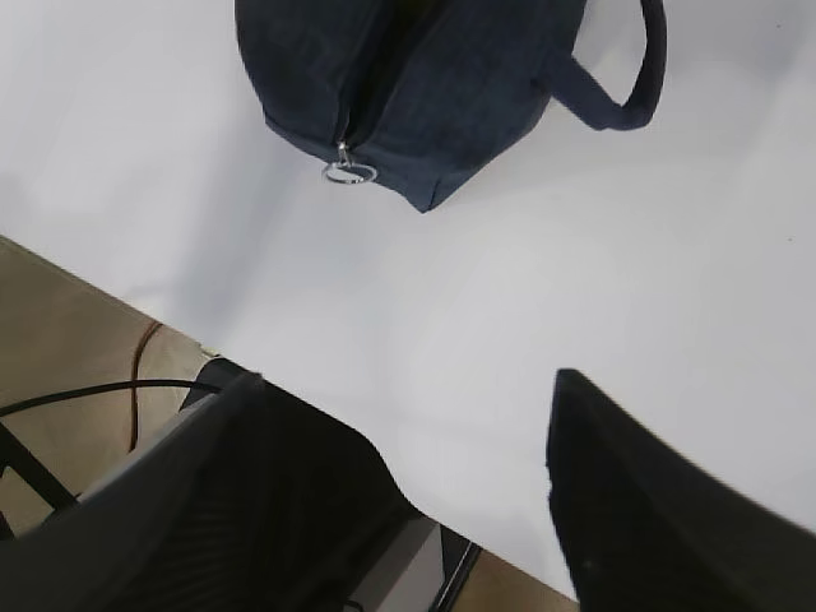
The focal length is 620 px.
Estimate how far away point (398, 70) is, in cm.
24.3
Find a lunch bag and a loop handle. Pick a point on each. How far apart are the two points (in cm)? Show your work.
Lunch bag: pixel (472, 77), depth ≈ 24.0 cm
Loop handle: pixel (644, 77), depth ≈ 32.8 cm
Difference in the image plane ≈ 10.2 cm
Depth difference = 32.8 - 24.0 = 8.8 cm
Total distance = sqrt(difference in the image plane^2 + depth difference^2) = sqrt(10.2^2 + 8.8^2) = 13.5 cm
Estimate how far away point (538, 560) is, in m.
0.395
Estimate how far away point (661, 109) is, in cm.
40.1
